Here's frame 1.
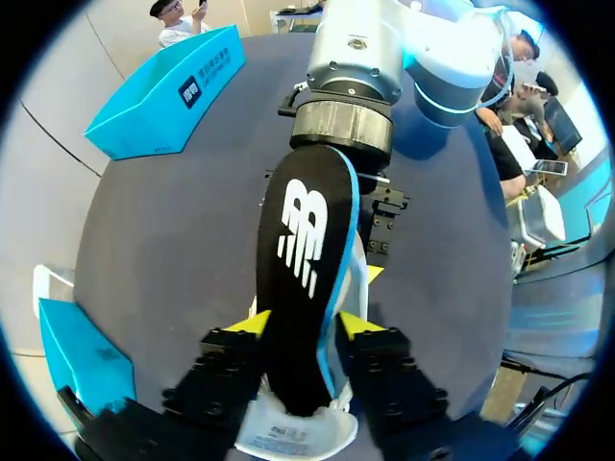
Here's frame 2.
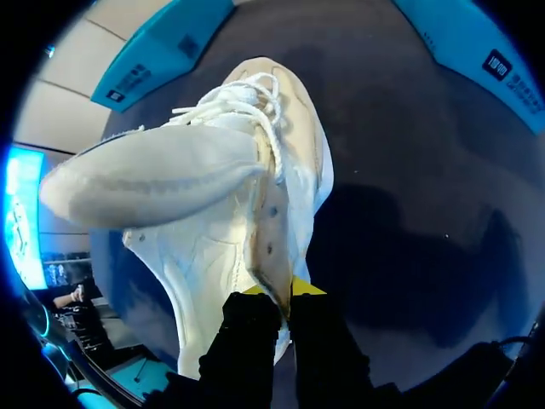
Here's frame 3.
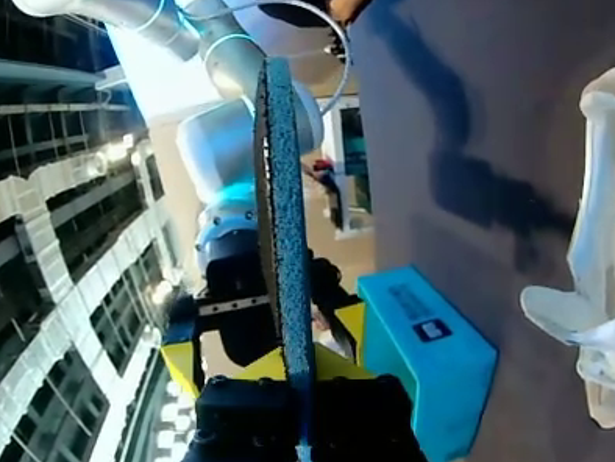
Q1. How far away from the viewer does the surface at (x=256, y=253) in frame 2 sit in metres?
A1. Around 0.081 m.

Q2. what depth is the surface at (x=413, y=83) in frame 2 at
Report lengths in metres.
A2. Around 0.133 m.

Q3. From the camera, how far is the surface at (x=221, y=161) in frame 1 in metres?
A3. Around 0.298 m.

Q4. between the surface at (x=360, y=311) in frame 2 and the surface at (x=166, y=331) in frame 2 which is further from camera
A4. The surface at (x=166, y=331) in frame 2.

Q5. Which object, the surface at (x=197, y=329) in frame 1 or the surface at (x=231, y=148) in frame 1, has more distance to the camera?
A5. The surface at (x=231, y=148) in frame 1.

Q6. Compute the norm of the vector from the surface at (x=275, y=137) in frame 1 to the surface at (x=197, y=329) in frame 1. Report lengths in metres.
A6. Around 0.315 m.

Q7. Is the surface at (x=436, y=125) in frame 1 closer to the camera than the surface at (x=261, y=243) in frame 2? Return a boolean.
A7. False

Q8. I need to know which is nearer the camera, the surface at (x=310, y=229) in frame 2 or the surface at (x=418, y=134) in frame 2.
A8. The surface at (x=310, y=229) in frame 2.

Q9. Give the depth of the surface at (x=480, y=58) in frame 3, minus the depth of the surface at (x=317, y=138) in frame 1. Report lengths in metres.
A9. 0.247 m.

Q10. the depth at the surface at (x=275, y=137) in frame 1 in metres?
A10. Around 0.304 m.

